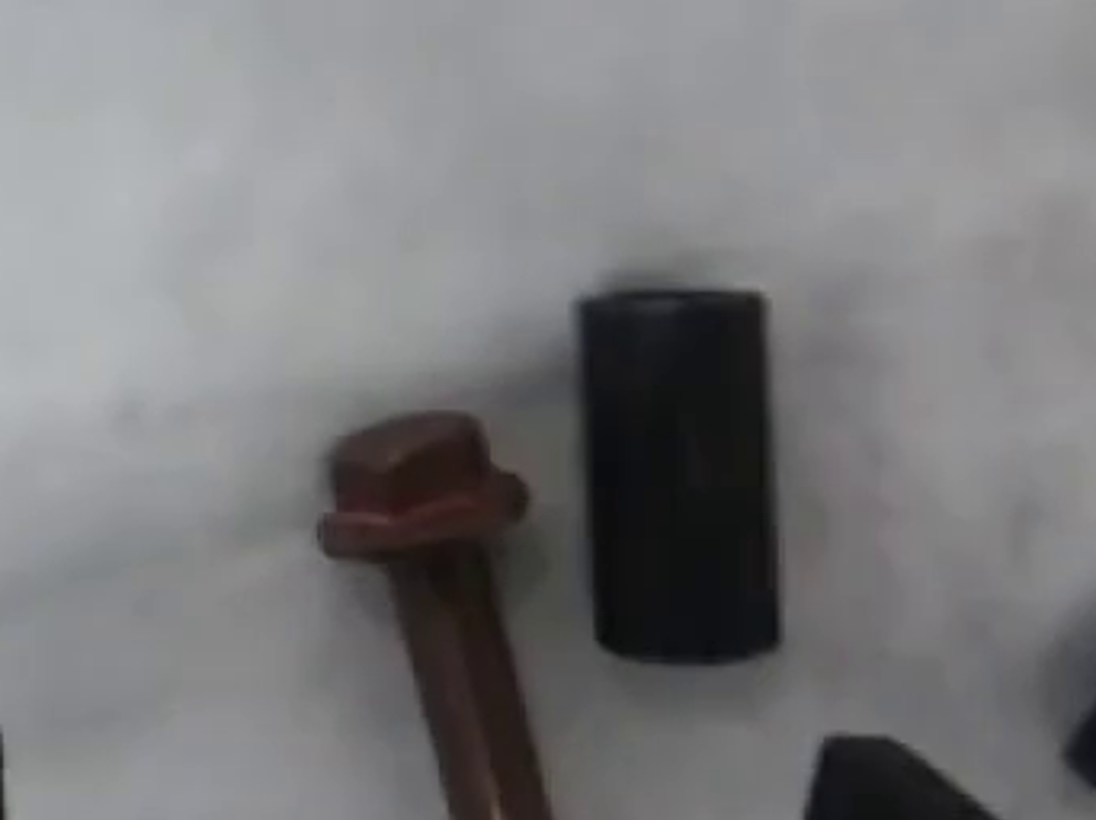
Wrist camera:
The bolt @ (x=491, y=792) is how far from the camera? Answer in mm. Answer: Looks like 150 mm.
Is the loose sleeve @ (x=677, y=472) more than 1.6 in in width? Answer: No.
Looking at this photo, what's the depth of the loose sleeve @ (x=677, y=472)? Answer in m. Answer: Roughly 0.145 m.
